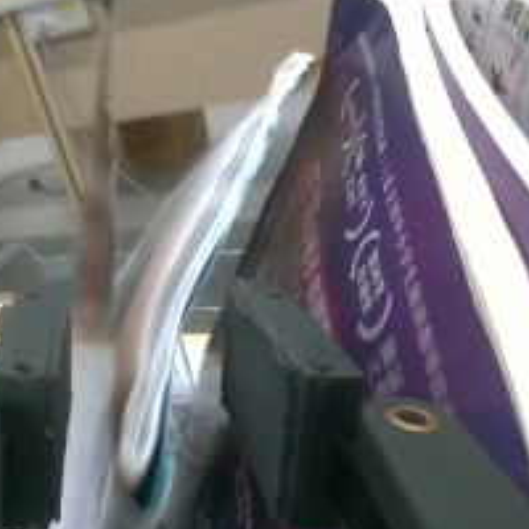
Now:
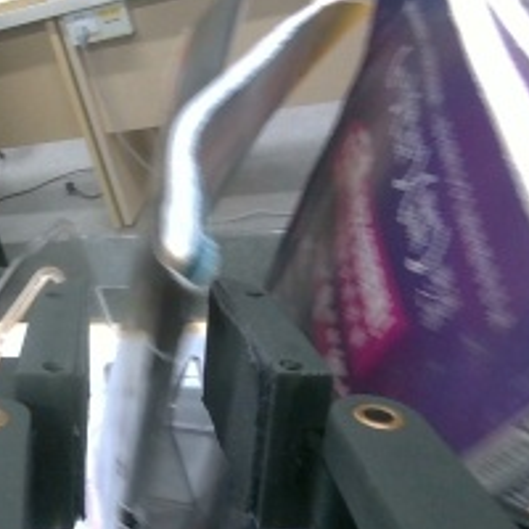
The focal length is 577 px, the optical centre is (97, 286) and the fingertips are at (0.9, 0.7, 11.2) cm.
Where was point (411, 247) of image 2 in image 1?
[358, 307]
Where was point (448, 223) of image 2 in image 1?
[393, 290]
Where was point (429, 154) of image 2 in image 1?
[372, 204]
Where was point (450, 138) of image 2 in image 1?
[392, 194]
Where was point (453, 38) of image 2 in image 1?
[400, 77]
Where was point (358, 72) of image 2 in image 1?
[312, 100]
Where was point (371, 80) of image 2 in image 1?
[325, 110]
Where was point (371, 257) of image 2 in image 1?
[320, 308]
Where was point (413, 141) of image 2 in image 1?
[359, 187]
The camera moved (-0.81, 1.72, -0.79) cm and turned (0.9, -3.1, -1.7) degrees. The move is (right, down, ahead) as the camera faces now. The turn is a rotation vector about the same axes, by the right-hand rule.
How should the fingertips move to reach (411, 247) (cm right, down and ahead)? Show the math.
Match in image 1: (358, 307)
Lens distortion: small
With the camera's turn undone = (358, 307) rotated by (-0.9, 3.1, 1.7) degrees = (396, 325)
Parallax in y = 325 − 247 = 78 px
Pixels from centre = 325 − 286 = 39 px
Depth = (focal length × move down − pixels from centre × move ahead) ÷ parallax = (577 × 1.72 − 39 × (-0.79)) ÷ 78 = (992.44 − (-30.81)) ÷ 78 = 1023.25 ÷ 78 = 13.1 cm
Right of the camera = (x − centre x) × depth ÷ focal length = (411 − 97) × 13.1 ÷ 577 = 7.1 cm
Down from the camera = (y − centre y) × depth ÷ focal length = (247 − 286) × 13.1 ÷ 577 = -0.9 cm
From the fingertips = (right, down, depth) − fingertips = (7.1, -0.9, 13.1) − (0.9, 0.7, 11.2) = (6.2, -1.6, 1.9) cm
Would closing now pinch that exact spot? no
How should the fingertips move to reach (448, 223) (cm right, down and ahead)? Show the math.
Match in image 1: (393, 290)
Lens distortion: small
With the camera's turn undone = (393, 290) rotated by (-0.9, 3.1, 1.7) degrees = (433, 309)
Parallax in y = 309 − 223 = 86 px
Pixels from centre = 309 − 286 = 23 px
Depth = (focal length × move down − pixels from centre × move ahead) ÷ parallax = (577 × 1.72 − 23 × (-0.79)) ÷ 86 = (992.44 − (-18.17)) ÷ 86 = 1010.61 ÷ 86 = 11.8 cm
Right of the camera = (x − centre x) × depth ÷ focal length = (448 − 97) × 11.8 ÷ 577 = 7.2 cm
Down from the camera = (y − centre y) × depth ÷ focal length = (223 − 286) × 11.8 ÷ 577 = -1.3 cm
From the fingertips = (right, down, depth) − fingertips = (7.2, -1.3, 11.8) − (0.9, 0.7, 11.2) = (6.3, -2.0, 0.6) cm
Would closing now pinch that exact spot? no
